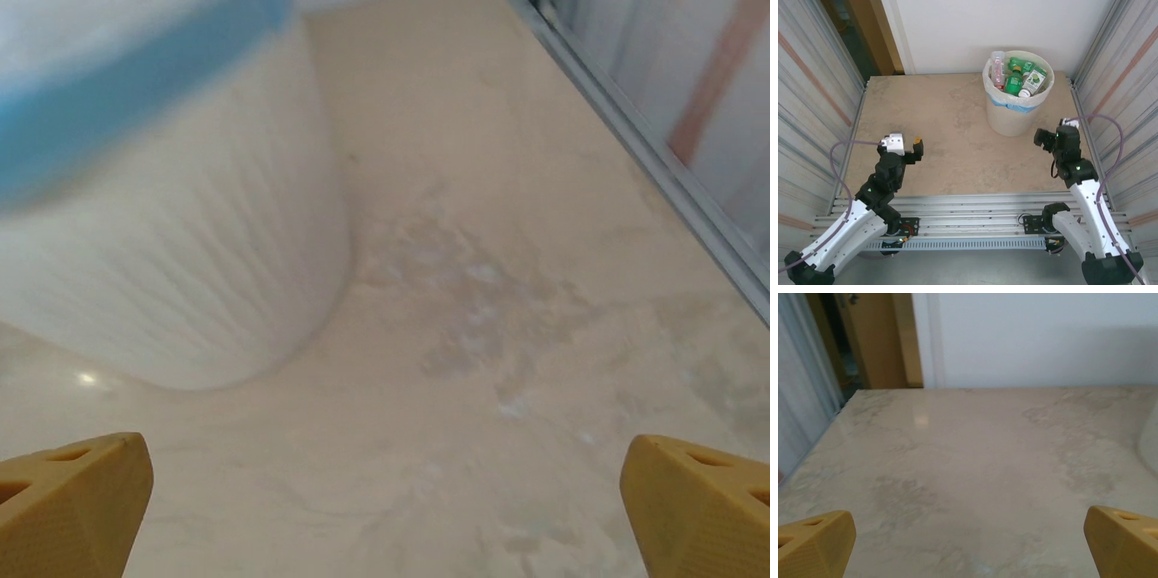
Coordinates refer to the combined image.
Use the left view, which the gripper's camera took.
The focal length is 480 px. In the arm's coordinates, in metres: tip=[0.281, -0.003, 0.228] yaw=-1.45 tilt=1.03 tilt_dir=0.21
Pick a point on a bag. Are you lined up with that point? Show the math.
Bag: pixel (109, 108)
Going straight down, the gripper lands at: (442, 536)
Gap right in the image: about -0.073 m
Gap up in the image: about 0.088 m
Image right, in the arm's axes = (cos(yaw), sin(yaw)) = (cos(-1.45), sin(-1.45)) = (0.121, -0.993)
Image up, in the arm's axes = (-sin(yaw), cos(yaw)) = (0.993, 0.121)
Move = gap right * image right + gap up * image up = -0.073 * (0.121, -0.993) + 0.088 * (0.993, 0.121) = (0.079, 0.083) m
New position = tip + move = (0.281, -0.003) + (0.079, 0.083) = (0.360, 0.080) m
Length of the move = sqrt(0.079^2 + 0.083^2) = 0.115 m
Lined up (within 0.02 m)? 0.115 >= 0.02, so no
